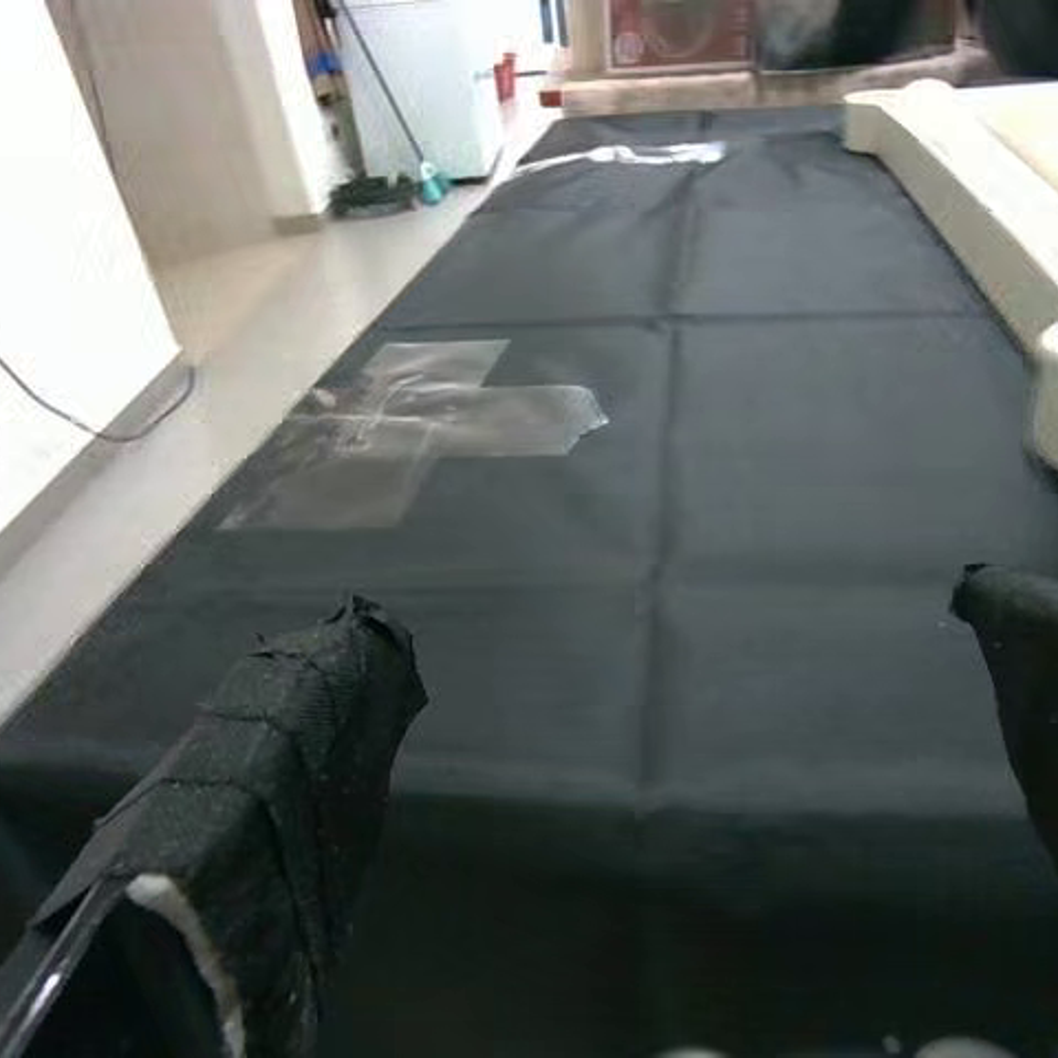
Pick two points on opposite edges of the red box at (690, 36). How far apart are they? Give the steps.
Real size ≈ 18.1 cm
Edges: (607, 36), (752, 36)
Apparent size = 752 - 607 = 145 px
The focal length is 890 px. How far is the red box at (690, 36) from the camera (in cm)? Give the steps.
Distance = focal length × real size / apparent size = 890 × 18.1 / 145 = 111.1 cm
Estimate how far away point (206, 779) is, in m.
0.066
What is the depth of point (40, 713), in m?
0.216
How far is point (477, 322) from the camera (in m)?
0.425
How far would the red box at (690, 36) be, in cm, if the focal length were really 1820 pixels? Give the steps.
Distance = focal length × real size / apparent size = 1820 × 18.1 / 145 = 227.2 cm
